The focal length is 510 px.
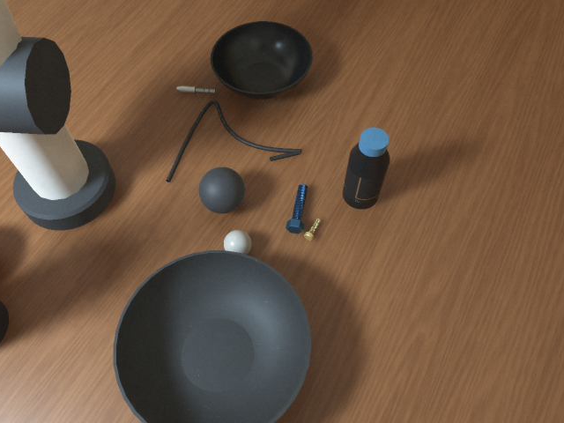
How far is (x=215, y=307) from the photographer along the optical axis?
567mm

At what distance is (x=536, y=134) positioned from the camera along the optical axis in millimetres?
697

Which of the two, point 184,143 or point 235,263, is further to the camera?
point 184,143

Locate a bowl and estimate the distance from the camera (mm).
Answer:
(212, 342), 549 mm

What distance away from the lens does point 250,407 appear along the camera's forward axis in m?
0.51

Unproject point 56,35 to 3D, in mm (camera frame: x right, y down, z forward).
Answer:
(-358, -280, 798)

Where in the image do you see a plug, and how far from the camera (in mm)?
(194, 90), 726 mm

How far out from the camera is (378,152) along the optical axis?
0.55m

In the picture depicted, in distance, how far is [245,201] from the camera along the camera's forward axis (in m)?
0.64

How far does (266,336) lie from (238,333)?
1.22 inches

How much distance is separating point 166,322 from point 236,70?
0.39 meters

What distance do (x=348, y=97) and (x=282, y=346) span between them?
0.37m

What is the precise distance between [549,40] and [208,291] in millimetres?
629

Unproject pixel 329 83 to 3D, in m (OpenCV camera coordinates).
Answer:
(0.068, -0.185, 0.744)

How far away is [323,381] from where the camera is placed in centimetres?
53.4

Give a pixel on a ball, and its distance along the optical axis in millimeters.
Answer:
[221, 190], 590 millimeters

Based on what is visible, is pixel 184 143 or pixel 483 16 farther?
pixel 483 16

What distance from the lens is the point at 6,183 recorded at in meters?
0.66

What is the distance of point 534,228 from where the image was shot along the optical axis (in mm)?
626
